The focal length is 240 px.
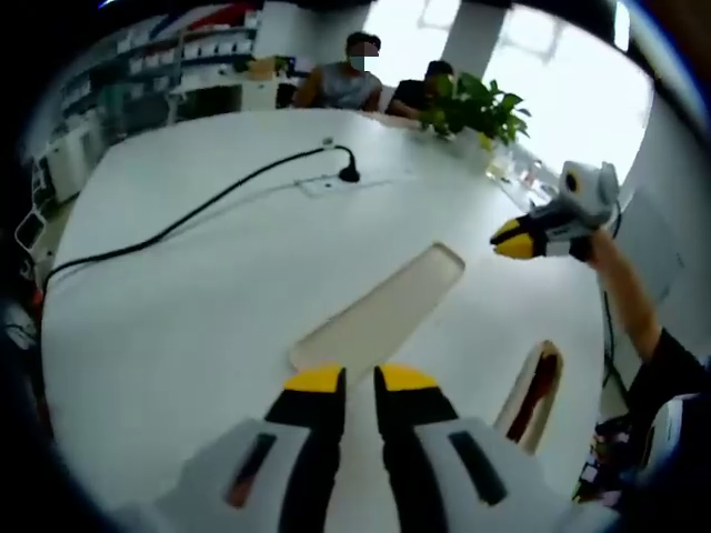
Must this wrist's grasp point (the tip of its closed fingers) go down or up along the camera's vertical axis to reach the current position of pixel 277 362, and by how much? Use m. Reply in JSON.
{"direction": "down", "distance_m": 0.023}

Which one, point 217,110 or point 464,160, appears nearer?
point 464,160

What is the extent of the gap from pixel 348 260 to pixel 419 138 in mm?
775

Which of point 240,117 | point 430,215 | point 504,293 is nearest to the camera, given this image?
point 504,293

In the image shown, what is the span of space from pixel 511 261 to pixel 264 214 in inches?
15.24

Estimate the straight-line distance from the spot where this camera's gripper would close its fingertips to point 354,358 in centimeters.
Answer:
5.2

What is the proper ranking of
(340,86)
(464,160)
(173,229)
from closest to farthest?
(173,229) < (464,160) < (340,86)

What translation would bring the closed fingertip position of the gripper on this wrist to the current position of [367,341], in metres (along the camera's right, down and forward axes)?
(0.006, 0.014, 0.059)

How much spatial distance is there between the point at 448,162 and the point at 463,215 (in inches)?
13.44

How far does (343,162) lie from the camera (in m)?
0.421

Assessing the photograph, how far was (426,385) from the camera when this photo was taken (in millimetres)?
87

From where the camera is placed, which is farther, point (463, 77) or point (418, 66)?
point (418, 66)

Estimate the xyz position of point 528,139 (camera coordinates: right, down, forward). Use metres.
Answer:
(1.644, -1.224, 1.626)

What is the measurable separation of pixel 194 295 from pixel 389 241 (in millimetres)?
223

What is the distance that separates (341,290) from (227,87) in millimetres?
3037

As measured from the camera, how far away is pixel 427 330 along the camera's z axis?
20.6 centimetres

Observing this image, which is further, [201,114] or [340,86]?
[201,114]

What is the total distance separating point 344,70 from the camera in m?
1.049

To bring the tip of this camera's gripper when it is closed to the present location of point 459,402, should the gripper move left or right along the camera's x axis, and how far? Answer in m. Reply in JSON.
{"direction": "right", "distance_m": 0.085}

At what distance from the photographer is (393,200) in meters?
0.361

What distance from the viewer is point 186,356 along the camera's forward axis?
0.421 ft

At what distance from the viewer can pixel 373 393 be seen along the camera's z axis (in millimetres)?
154

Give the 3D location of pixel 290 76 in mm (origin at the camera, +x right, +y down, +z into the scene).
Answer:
(-858, -2218, 2000)

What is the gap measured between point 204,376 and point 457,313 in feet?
0.793

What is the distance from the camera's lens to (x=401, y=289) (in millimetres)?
233

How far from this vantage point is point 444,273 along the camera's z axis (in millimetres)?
268

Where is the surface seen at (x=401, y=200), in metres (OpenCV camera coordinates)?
(0.064, -0.102, 0.370)
